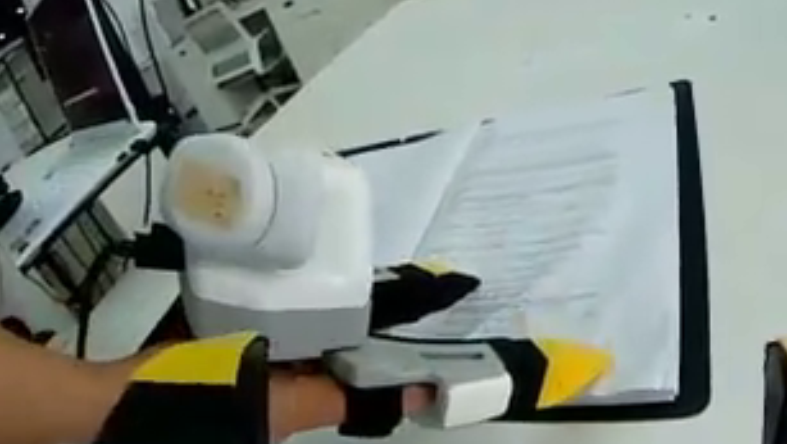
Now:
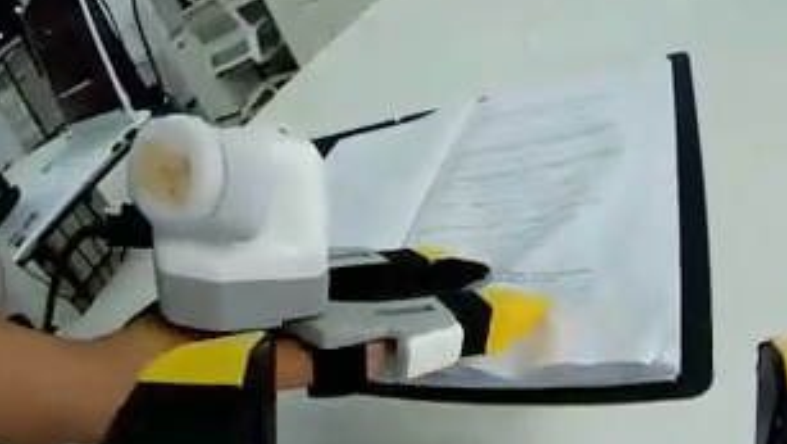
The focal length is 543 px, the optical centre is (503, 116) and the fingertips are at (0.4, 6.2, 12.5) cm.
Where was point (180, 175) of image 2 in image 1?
[227, 199]
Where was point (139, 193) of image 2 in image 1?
[175, 214]
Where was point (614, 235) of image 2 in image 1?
[618, 260]
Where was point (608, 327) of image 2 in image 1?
[613, 350]
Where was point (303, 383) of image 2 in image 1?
[335, 421]
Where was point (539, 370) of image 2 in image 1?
[547, 391]
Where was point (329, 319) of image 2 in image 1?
[365, 353]
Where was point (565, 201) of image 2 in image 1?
[569, 227]
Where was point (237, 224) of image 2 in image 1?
[283, 251]
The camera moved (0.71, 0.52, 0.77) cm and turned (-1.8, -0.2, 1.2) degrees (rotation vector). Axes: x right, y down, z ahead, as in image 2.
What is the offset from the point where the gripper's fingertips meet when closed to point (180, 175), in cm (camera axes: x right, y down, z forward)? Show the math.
Same point in image 1: (227, 199)
Lens distortion: too large to triangulate
Depth by eye: about 14.9 cm
Right of the camera: about -10.2 cm
Down from the camera: about 1.9 cm
From the fingertips = (right, down, depth) - fingertips = (-10.2, 1.9, 14.9) - (0.4, 6.2, 12.5) = (-10.6, -4.3, 2.4) cm
Between the fingers? no
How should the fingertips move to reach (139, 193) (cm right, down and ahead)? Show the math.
Same point in image 1: (175, 214)
Lens distortion: too large to triangulate
Depth by eye: about 15.1 cm
Right of the camera: about -12.2 cm
Down from the camera: about 2.6 cm
From the fingertips = (right, down, depth) - fingertips = (-12.2, 2.6, 15.1) - (0.4, 6.2, 12.5) = (-12.6, -3.6, 2.6) cm
Between the fingers? no
